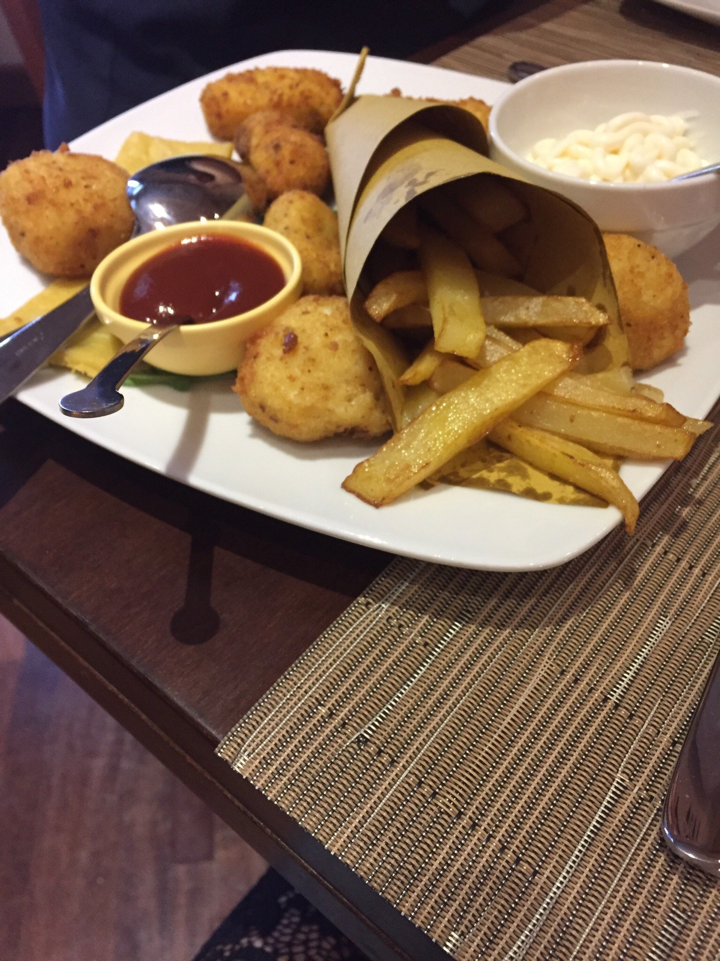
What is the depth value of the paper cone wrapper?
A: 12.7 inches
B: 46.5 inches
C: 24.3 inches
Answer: A
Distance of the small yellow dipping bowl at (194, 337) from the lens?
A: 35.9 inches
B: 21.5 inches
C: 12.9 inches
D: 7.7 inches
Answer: C
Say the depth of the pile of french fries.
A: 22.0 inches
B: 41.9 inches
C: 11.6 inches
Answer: C
